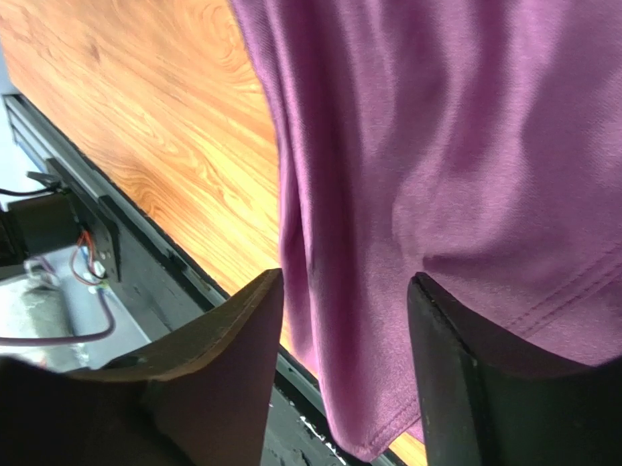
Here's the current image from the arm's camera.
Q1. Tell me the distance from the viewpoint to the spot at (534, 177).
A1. The camera is 0.115 m from the spot at (534, 177).

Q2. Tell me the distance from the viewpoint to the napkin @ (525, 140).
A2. The camera is 0.114 m from the napkin @ (525, 140).

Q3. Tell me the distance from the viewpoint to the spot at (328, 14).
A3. The camera is 0.154 m from the spot at (328, 14).

